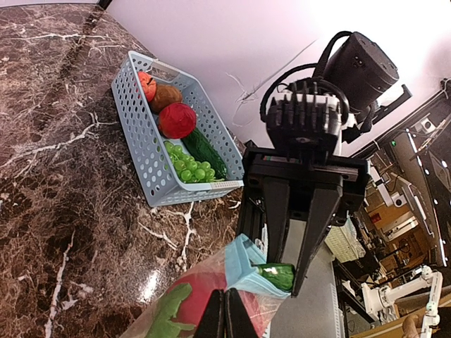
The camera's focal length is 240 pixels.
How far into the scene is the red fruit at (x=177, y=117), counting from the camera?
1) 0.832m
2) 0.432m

2) 0.432m

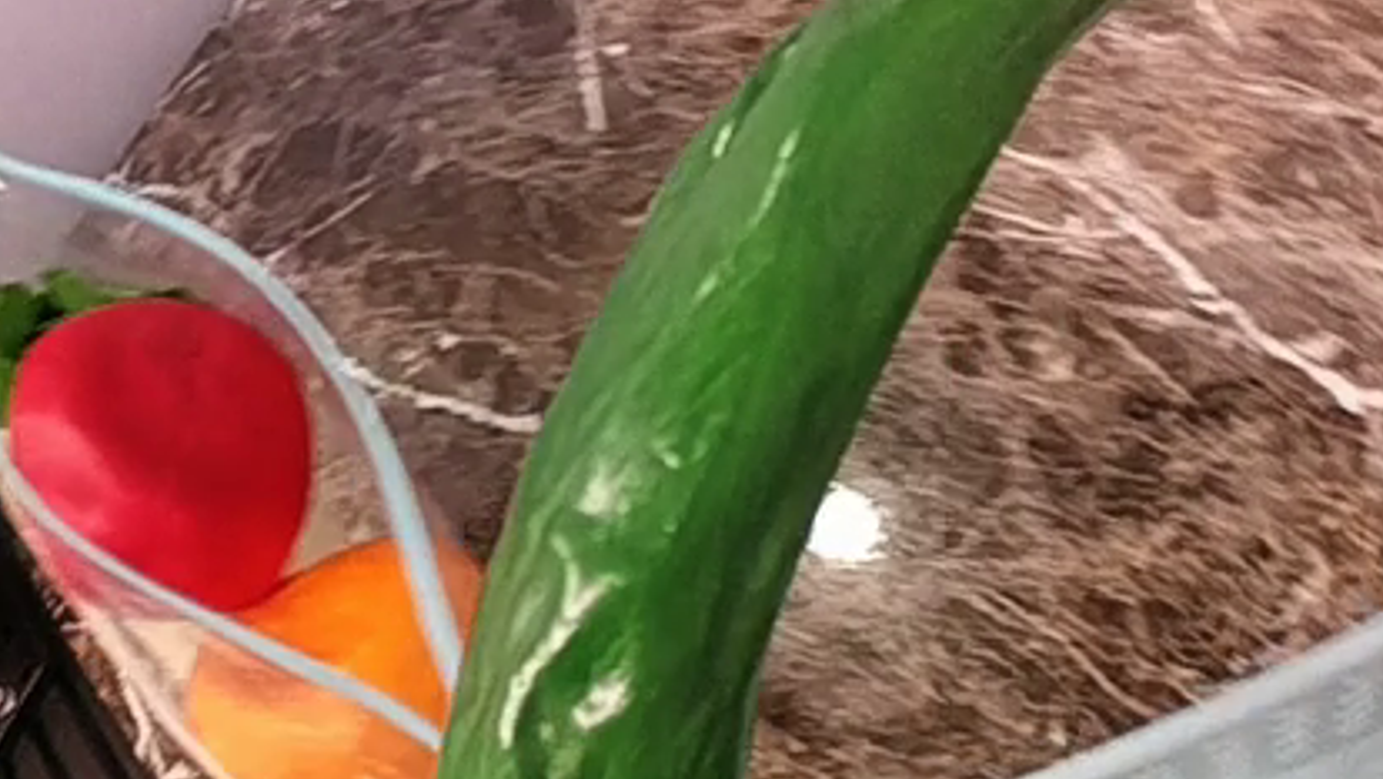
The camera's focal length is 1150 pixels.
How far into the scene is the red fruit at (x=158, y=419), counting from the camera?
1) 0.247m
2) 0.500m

1) 0.247m

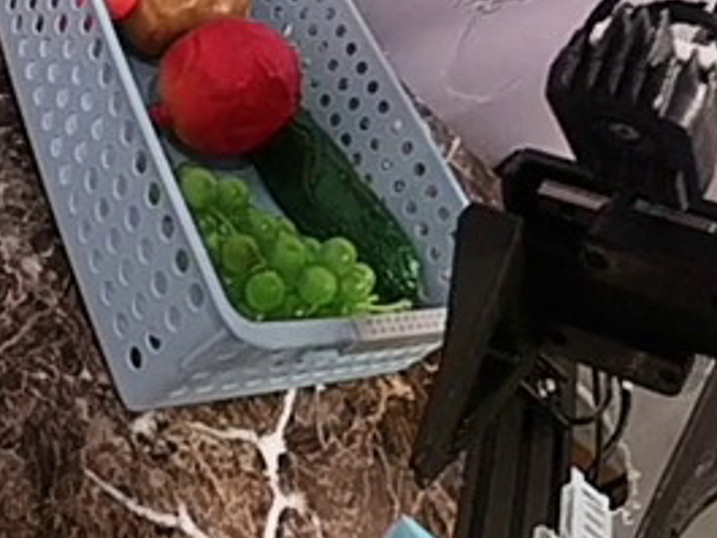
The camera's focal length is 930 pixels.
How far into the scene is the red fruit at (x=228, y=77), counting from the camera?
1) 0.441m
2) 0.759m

1) 0.441m

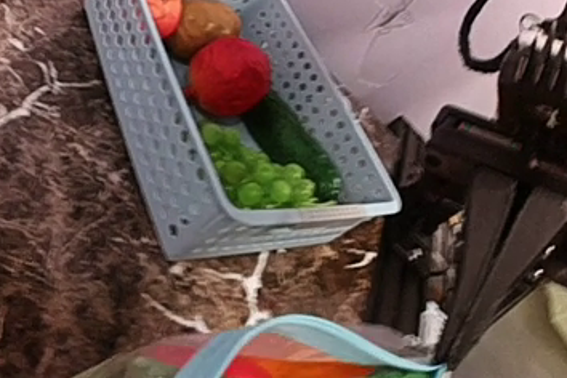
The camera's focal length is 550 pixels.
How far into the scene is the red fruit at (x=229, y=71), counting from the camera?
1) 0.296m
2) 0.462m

2) 0.462m

